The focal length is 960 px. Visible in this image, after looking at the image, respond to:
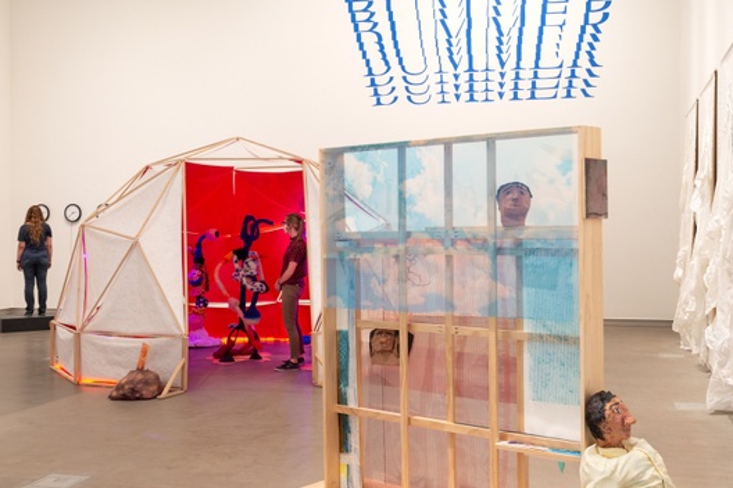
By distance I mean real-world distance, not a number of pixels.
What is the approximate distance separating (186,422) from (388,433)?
7.31 feet

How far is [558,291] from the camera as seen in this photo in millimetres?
3165

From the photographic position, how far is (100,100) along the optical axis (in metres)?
12.0

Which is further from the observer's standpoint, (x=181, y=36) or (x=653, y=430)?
(x=181, y=36)

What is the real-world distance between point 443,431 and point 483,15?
7.57 metres

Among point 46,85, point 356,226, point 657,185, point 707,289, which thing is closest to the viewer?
point 356,226

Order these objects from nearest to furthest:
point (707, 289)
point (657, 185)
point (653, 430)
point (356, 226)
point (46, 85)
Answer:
point (356, 226), point (653, 430), point (707, 289), point (657, 185), point (46, 85)

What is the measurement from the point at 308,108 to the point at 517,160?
26.5 ft

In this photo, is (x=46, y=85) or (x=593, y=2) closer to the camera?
(x=593, y=2)

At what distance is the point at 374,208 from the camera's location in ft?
12.0

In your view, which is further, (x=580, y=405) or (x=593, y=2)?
(x=593, y=2)

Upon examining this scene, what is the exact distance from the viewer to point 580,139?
3.08 m

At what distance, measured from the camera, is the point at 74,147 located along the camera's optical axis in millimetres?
12115

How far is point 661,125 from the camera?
9.99 m

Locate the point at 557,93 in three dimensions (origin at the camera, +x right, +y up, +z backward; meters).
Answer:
(2.04, 1.61, -10.20)

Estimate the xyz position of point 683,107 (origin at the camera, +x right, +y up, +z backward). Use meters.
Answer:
(3.18, 1.37, -9.52)

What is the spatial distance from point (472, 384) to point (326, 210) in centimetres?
91

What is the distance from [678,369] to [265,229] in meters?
3.96

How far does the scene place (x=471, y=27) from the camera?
1037cm

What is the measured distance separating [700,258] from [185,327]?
358 centimetres

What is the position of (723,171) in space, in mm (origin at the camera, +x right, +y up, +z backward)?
(2127, 433, -5646)

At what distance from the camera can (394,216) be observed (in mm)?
3606

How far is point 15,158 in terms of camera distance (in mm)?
12412
